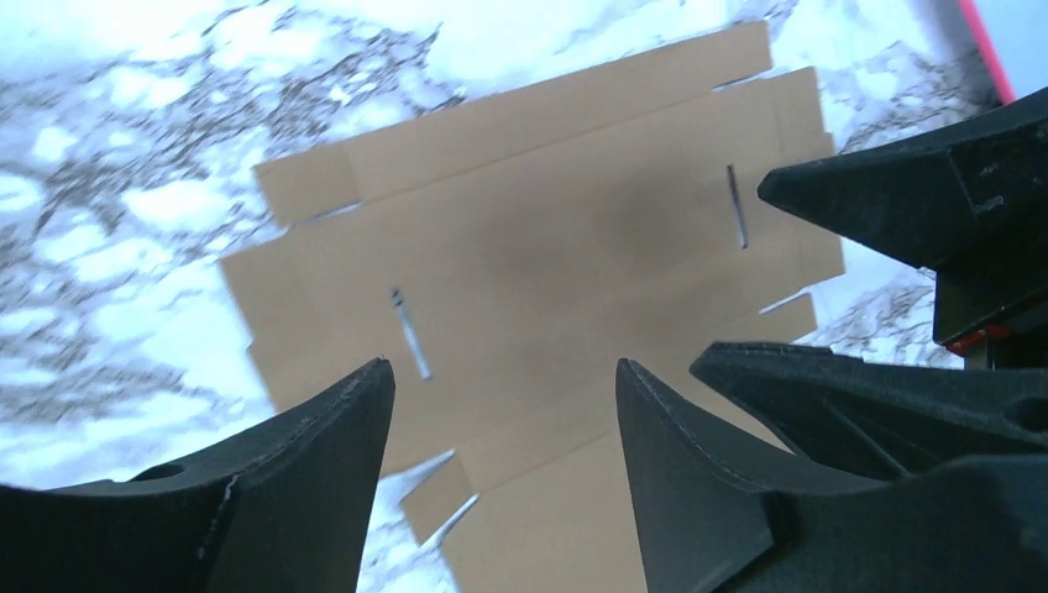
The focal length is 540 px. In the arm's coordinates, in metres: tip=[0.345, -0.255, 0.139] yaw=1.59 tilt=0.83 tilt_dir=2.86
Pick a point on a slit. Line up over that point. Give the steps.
Slit: at (394, 293)
Spot straight below the gripper: (435, 318)
Error right in the image: about -0.019 m
Error up in the image: about 0.013 m
Image right, in the arm's axes = (cos(yaw), sin(yaw)) = (cos(1.59), sin(1.59)) = (-0.019, 1.000)
Image up, in the arm's axes = (-sin(yaw), cos(yaw)) = (-1.000, -0.019)
Move = error right * image right + error up * image up = -0.019 * (-0.019, 1.000) + 0.013 * (-1.000, -0.019) = (-0.013, -0.019) m
New position = tip + move = (0.345, -0.255) + (-0.013, -0.019) = (0.332, -0.274) m
Distance to move = sqrt((-0.013)^2 + (-0.019)^2) = 0.023 m
Lined up already (within 0.02 m)? 0.023 >= 0.02, so no
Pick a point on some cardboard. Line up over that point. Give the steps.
Cardboard: at (544, 225)
Spot straight below the gripper: (435, 318)
Error right in the image: about 0.057 m
Error up in the image: about 0.047 m
Image right, in the arm's axes = (cos(yaw), sin(yaw)) = (cos(1.59), sin(1.59)) = (-0.019, 1.000)
Image up, in the arm's axes = (-sin(yaw), cos(yaw)) = (-1.000, -0.019)
Move = error right * image right + error up * image up = 0.057 * (-0.019, 1.000) + 0.047 * (-1.000, -0.019) = (-0.048, 0.056) m
New position = tip + move = (0.345, -0.255) + (-0.048, 0.056) = (0.297, -0.199) m
Distance to move = sqrt((-0.048)^2 + 0.056^2) = 0.074 m
Lined up already (within 0.02 m)? 0.074 >= 0.02, so no
